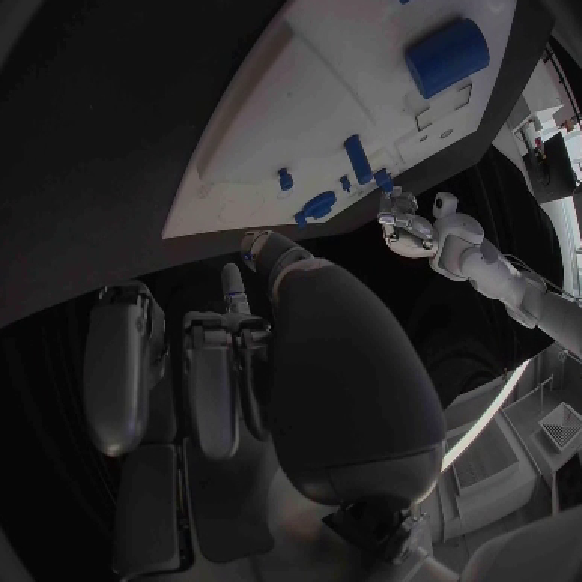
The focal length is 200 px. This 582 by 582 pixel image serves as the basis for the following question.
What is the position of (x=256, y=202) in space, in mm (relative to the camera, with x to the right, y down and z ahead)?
(-42, -86, 236)

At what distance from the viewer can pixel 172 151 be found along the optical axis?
116 millimetres

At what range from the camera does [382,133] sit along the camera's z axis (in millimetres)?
195

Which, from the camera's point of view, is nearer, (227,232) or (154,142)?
(154,142)

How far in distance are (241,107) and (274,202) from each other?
0.546 ft

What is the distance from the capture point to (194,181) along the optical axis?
146mm

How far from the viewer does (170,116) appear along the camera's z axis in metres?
0.093

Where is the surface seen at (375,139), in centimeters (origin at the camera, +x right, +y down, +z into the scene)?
(9.9, -14.2, 20.1)

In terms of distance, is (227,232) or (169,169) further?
(227,232)

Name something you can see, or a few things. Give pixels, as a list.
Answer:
- cylinder (447, 56)

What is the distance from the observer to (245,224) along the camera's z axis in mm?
282

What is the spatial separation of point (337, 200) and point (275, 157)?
245mm

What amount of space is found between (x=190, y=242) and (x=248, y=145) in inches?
6.73

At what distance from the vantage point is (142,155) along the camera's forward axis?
10.4 centimetres

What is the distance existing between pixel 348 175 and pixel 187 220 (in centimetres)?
21.8

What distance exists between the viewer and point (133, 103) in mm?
71

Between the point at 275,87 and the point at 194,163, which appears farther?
the point at 194,163

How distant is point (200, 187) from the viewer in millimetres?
157
